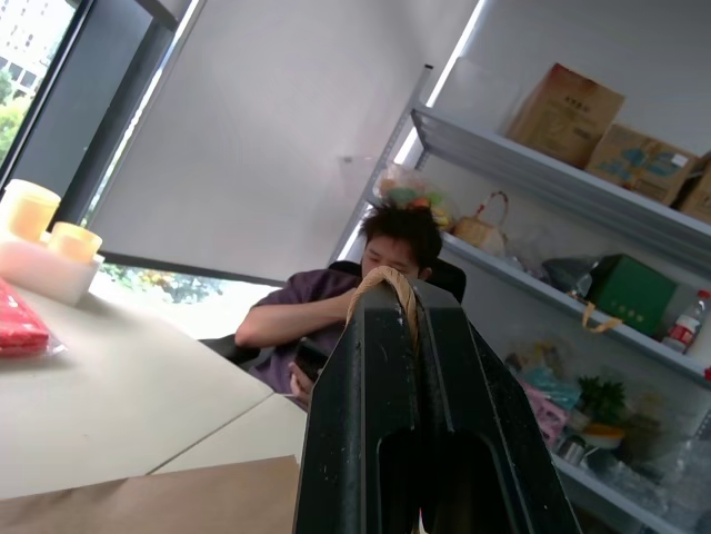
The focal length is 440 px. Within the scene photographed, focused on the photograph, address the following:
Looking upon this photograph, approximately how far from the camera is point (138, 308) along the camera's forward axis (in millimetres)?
693

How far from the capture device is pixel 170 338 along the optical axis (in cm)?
65.7

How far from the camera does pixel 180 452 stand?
0.425m

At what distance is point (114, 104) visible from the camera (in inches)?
35.24

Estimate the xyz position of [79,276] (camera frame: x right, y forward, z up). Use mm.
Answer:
(-371, 583, -12)

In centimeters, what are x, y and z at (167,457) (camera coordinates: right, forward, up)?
(-17.7, 40.8, -17.9)

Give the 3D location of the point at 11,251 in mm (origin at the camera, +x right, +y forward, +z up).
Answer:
(-428, 537, 19)

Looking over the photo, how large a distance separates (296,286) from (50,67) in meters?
0.710

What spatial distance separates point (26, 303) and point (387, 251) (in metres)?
0.709

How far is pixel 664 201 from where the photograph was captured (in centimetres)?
136.2

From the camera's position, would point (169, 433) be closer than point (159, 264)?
Yes

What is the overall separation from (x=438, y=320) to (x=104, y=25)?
43.95 inches

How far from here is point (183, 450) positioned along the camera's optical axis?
43.1 cm

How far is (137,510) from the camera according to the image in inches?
12.57

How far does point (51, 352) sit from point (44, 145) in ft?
2.139

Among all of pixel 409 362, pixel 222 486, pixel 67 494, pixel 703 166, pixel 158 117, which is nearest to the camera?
pixel 409 362

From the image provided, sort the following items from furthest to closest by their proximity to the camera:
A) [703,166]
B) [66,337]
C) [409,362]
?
[703,166], [66,337], [409,362]

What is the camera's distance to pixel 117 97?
2.933 ft

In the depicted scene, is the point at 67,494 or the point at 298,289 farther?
the point at 298,289

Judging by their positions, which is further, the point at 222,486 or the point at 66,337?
the point at 66,337

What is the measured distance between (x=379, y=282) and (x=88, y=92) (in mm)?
1053

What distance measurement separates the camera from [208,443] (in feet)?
1.512

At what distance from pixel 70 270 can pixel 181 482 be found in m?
0.352
